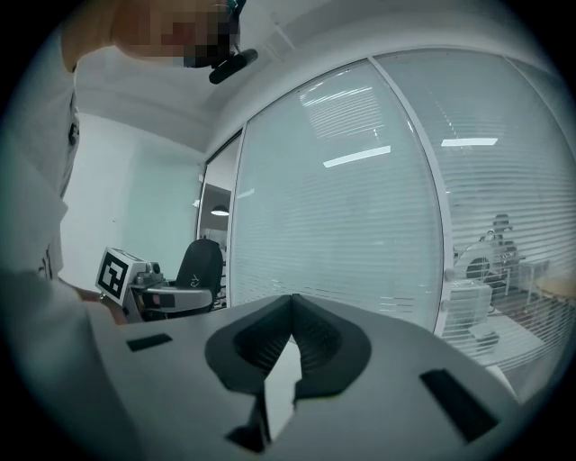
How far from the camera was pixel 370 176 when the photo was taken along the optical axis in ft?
1.529

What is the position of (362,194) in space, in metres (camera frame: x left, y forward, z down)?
(-0.283, 0.481, -0.126)

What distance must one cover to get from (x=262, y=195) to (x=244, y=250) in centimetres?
37.3

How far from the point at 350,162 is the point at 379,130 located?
201 millimetres

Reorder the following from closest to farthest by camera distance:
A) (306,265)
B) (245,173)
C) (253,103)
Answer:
(306,265) < (245,173) < (253,103)

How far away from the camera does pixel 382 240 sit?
1.386 ft

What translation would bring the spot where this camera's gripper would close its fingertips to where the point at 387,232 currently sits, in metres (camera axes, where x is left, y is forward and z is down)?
(-0.351, 0.309, -0.035)

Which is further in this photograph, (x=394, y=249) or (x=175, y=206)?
(x=175, y=206)

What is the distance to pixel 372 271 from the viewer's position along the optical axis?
432mm

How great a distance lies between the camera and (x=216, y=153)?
1493mm

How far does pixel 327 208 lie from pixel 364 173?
20.9cm

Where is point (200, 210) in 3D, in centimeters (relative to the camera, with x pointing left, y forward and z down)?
(114.5, 156.8, -22.3)

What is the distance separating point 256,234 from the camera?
80.5 cm

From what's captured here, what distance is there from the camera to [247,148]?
3.286 ft

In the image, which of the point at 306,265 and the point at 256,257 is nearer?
the point at 306,265

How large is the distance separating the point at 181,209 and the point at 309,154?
1.623 m

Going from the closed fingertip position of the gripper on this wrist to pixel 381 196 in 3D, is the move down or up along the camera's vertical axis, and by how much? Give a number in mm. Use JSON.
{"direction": "up", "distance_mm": 166}

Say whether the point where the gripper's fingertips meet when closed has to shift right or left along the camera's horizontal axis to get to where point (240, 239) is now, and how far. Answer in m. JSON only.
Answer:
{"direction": "left", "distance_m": 0.322}

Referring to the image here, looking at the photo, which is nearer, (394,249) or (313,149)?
(394,249)

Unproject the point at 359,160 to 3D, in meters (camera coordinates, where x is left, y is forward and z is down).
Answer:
(-0.293, 0.495, -0.277)

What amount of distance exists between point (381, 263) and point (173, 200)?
200.5cm

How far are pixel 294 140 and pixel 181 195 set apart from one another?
1.544 meters

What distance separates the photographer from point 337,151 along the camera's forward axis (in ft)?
1.829

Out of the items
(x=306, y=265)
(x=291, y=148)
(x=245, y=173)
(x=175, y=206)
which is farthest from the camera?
(x=175, y=206)

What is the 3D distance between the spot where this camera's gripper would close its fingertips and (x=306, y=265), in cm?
50.9

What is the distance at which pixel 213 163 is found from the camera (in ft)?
5.368

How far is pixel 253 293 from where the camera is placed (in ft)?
2.555
